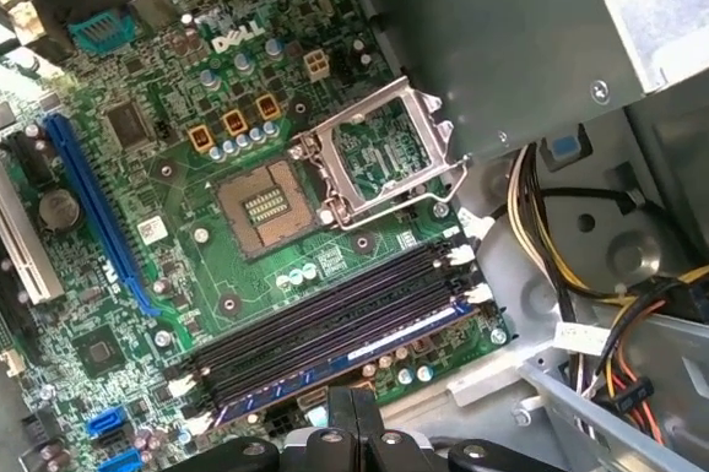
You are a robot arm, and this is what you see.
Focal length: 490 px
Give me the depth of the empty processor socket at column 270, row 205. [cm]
It's roughly 24.5 cm from the lens.
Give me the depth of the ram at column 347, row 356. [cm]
It's roughly 22.5 cm from the lens.
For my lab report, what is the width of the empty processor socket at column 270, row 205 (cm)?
It measures about 4.0 cm.
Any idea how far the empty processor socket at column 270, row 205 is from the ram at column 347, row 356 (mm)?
About 84 mm, straight-line.
